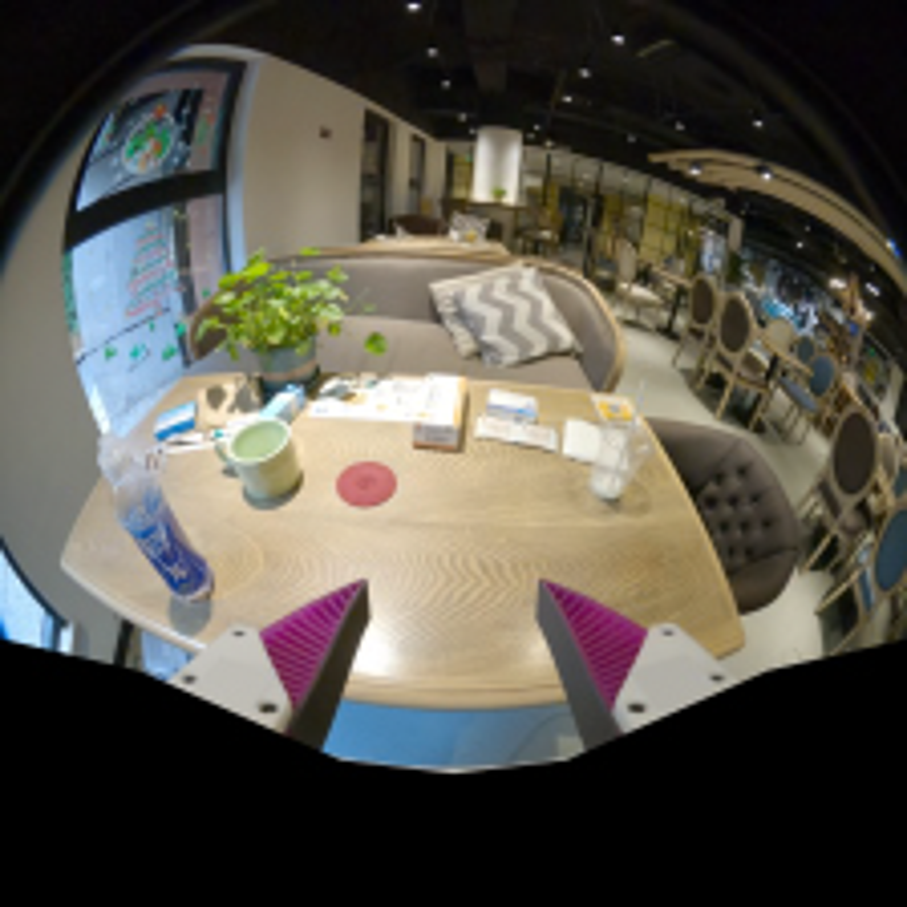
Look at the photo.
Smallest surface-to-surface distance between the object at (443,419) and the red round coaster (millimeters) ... 62 mm
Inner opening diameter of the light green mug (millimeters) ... 93 mm
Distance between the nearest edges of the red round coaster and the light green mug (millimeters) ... 58 mm
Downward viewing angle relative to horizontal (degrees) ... 42 deg
